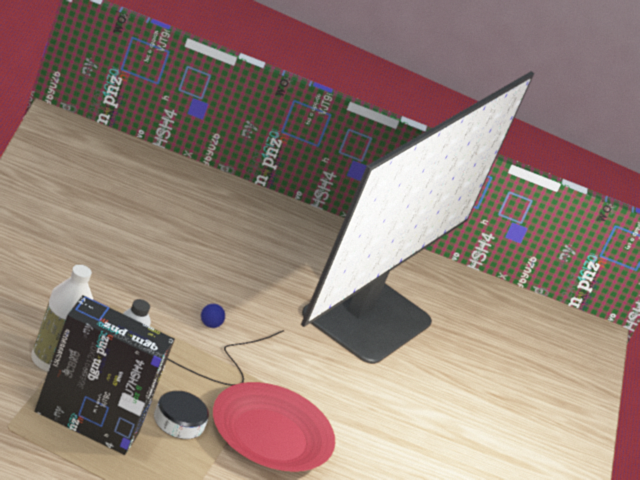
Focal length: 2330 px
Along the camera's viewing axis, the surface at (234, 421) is 12ft out.
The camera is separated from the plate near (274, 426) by 13ft.
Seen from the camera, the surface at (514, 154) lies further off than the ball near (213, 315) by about 9ft.
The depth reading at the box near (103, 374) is 12ft.
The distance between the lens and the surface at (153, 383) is 12ft.
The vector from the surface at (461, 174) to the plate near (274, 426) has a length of 2ft.
